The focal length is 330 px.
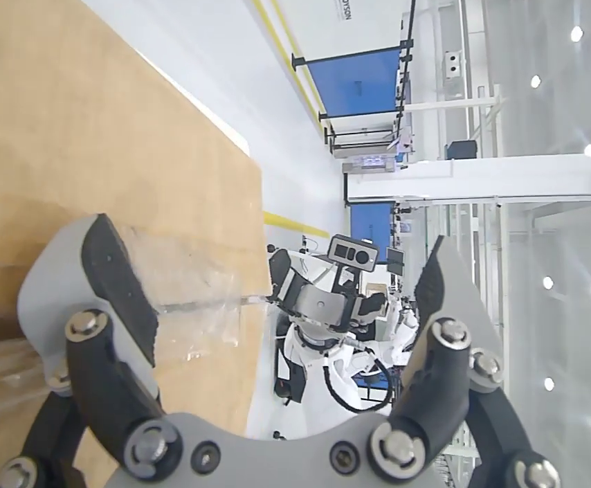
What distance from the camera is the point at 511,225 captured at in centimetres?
706.1

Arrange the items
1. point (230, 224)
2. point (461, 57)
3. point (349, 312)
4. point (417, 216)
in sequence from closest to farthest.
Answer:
point (230, 224)
point (349, 312)
point (461, 57)
point (417, 216)

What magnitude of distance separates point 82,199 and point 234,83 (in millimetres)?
2169

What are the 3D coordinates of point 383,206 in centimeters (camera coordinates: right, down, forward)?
(186.5, -80.2, 712.3)

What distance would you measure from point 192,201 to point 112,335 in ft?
0.43

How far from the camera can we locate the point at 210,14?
1691mm

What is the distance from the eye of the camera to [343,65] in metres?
3.27

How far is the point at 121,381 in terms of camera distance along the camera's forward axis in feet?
0.24

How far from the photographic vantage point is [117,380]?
2.82 inches

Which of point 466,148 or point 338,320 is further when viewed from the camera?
point 466,148

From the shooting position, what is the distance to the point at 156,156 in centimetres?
16.2

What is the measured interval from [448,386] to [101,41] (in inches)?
6.68

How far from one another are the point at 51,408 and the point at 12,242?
0.171ft

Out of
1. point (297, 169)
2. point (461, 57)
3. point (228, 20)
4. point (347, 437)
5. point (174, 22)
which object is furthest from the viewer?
point (461, 57)

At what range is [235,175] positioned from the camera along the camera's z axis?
25.9cm

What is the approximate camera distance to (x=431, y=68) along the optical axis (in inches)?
250.26

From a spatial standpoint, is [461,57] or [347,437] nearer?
[347,437]

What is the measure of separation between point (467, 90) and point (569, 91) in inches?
67.87

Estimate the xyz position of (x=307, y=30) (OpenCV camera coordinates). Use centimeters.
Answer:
(10.8, -184.6, 273.7)

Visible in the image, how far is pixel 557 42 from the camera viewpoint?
5.71 meters

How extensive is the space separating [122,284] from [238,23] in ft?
8.03

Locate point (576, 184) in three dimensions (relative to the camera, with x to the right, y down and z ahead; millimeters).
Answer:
(4889, -1031, 5732)

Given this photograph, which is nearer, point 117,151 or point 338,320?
point 117,151
